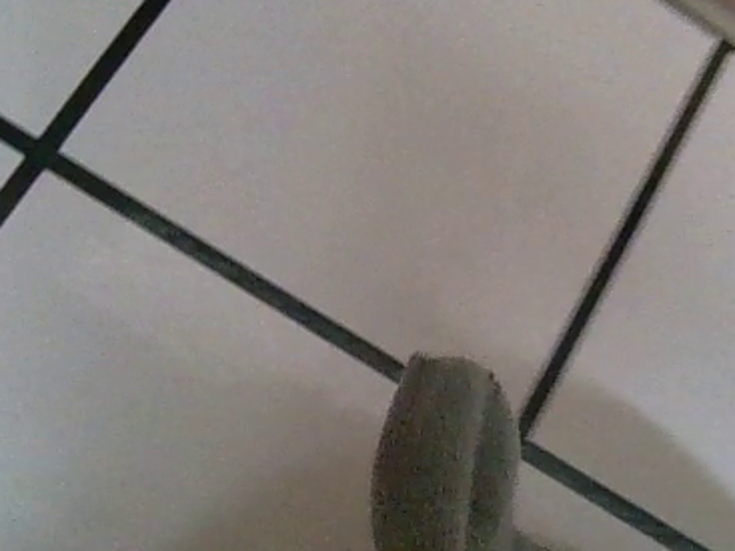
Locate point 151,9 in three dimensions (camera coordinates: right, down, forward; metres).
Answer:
(-0.040, -0.049, 0.152)

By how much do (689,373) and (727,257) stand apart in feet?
0.085

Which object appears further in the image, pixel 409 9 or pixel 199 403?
pixel 409 9

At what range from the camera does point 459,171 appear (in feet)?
0.504

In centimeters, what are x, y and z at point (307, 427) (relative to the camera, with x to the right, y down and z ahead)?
(-1.0, 2.7, 14.0)

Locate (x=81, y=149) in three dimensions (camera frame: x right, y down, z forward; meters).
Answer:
(-0.051, -0.022, 0.145)

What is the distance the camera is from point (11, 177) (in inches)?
5.59

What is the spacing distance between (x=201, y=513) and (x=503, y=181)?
3.27 inches

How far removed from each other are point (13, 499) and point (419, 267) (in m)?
0.080

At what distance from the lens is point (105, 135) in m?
0.146

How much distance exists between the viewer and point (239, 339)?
14.2cm

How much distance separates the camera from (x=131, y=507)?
134 mm

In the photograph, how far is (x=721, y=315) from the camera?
155mm

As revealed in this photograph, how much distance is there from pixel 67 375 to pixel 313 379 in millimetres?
42

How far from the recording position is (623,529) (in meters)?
0.144

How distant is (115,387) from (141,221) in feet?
0.097

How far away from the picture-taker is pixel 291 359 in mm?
142

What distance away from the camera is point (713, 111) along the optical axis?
16.4 cm

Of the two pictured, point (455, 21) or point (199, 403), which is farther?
point (455, 21)
